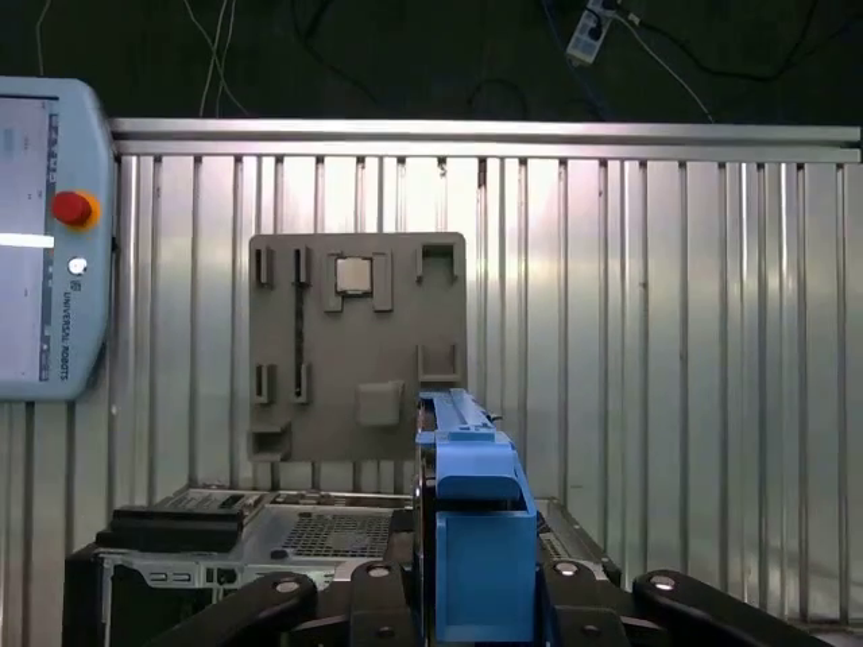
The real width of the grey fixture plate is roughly 20.8 cm.
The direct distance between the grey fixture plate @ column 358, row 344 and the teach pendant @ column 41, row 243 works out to 30.5 cm.
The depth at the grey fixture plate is 51.2 cm.
